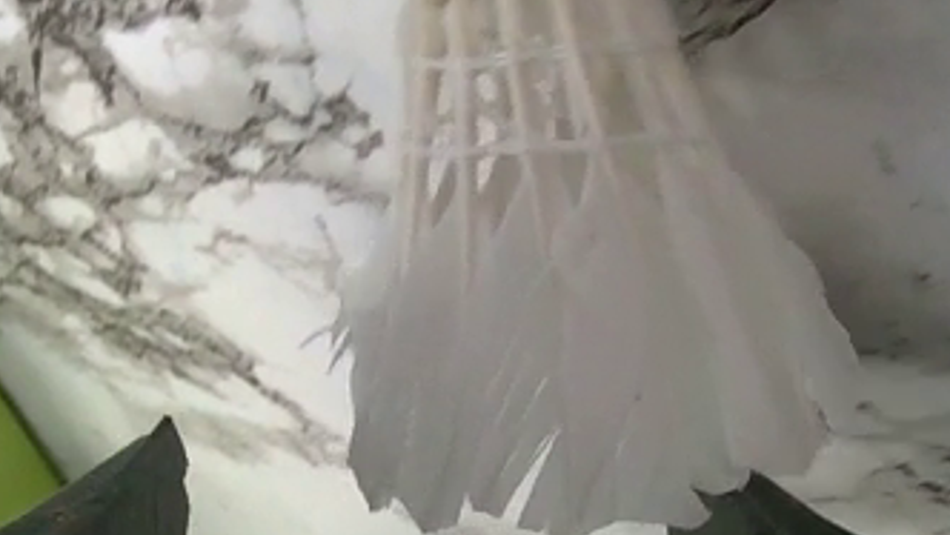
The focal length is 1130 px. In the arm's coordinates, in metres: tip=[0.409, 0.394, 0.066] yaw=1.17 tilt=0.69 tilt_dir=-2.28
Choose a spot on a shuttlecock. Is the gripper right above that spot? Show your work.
Shuttlecock: at (590, 336)
Spot straight below the gripper: (607, 293)
Offset right in the image ≈ 0.021 m
Offset up in the image ≈ 0.030 m (measured in the arm's xy plane; from this camera angle, the point appears below the landing spot)
Image right, in the arm's axes = (cos(yaw), sin(yaw)) = (cos(1.17), sin(1.17)) = (0.390, 0.921)
Image up, in the arm's axes = (-sin(yaw), cos(yaw)) = (-0.921, 0.390)
Move = offset right · image right + offset up · image up = 0.021 · (0.390, 0.921) + 0.030 · (-0.921, 0.390) = (-0.019, 0.031) m
Goal = tip + move = (0.409, 0.394) + (-0.019, 0.031) = (0.390, 0.425) m
Length of the move = √((-0.019)² + 0.031²) = 0.036 m
Lined up (within 0.02 m)? 0.036 ≥ 0.02, so no
